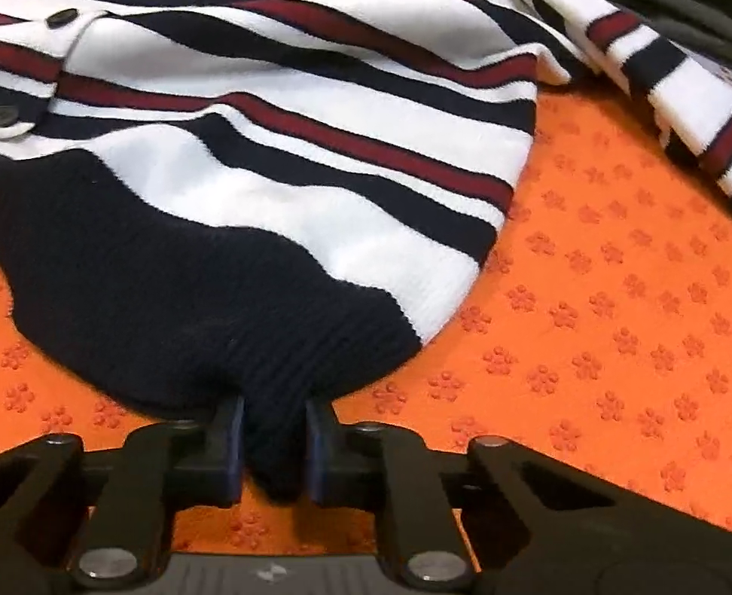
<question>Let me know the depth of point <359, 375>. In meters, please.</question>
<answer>Depth: 0.16 meters.</answer>
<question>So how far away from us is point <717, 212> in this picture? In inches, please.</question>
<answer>That's 10 inches.</answer>
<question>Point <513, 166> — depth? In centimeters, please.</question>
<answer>It's 23 centimeters away.</answer>
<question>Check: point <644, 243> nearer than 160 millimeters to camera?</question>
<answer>No.</answer>
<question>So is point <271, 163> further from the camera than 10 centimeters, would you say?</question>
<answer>Yes.</answer>
